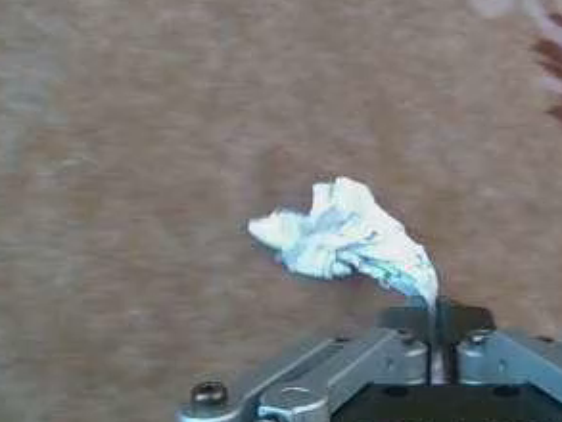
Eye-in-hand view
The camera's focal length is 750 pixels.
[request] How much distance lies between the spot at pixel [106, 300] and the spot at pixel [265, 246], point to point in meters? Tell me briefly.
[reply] 0.049 meters
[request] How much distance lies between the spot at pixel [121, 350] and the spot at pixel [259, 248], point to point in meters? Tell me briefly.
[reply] 0.049 meters
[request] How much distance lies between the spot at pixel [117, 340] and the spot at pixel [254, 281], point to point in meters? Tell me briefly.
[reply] 0.042 meters
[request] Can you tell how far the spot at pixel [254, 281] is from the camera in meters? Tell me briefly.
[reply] Maybe 0.231 meters.
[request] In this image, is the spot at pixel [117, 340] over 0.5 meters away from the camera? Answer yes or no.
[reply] No.
